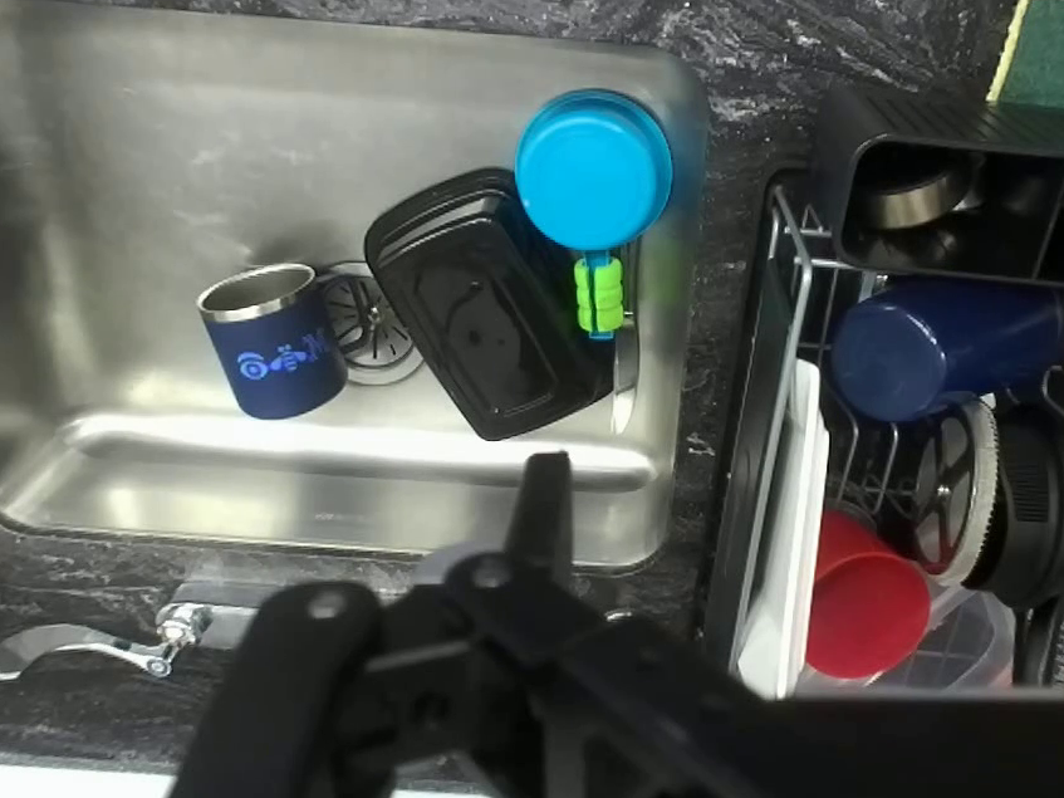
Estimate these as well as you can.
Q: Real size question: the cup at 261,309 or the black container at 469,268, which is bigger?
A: black container
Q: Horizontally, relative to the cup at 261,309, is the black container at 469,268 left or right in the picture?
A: right
